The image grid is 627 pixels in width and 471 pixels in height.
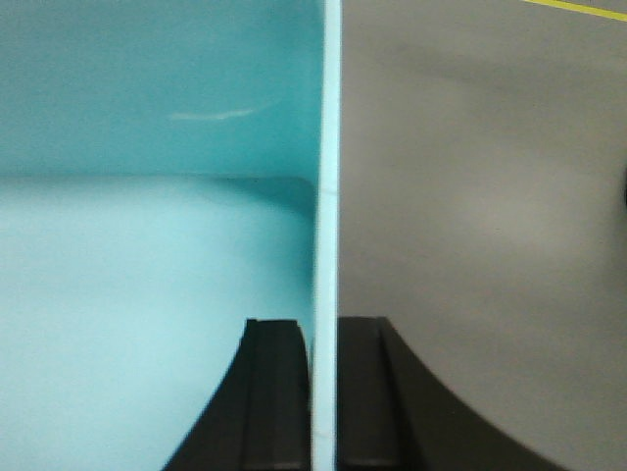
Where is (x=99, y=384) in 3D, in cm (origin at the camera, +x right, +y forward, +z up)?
(-9.0, 20.5, -6.8)

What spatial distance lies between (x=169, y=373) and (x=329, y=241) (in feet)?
0.429

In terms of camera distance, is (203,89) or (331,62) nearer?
(331,62)

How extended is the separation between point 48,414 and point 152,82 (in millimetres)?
142

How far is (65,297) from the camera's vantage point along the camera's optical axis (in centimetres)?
20.5

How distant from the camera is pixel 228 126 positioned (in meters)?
0.218

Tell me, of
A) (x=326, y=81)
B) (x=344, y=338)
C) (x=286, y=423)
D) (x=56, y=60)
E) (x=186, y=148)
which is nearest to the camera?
(x=286, y=423)

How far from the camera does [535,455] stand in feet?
0.230

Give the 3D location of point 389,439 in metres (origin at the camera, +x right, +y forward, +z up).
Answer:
(0.012, 0.082, -0.036)

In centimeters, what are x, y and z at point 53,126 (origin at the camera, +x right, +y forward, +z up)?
(-11.6, 21.8, 4.2)

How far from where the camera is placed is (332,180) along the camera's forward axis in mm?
113

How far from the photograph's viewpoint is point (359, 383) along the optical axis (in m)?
0.092

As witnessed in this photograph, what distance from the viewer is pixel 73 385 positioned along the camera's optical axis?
204 mm

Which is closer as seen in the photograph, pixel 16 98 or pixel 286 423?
pixel 286 423

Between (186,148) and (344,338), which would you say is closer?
(344,338)

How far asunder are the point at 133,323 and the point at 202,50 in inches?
4.53

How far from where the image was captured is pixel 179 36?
0.596 feet

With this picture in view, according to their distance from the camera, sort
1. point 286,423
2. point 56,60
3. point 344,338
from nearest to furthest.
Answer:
point 286,423
point 344,338
point 56,60

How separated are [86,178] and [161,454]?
0.127m

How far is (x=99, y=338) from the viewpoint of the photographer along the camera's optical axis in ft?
0.678

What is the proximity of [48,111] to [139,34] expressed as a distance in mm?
63

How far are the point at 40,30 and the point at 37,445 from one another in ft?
0.527

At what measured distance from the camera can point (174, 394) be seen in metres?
0.205
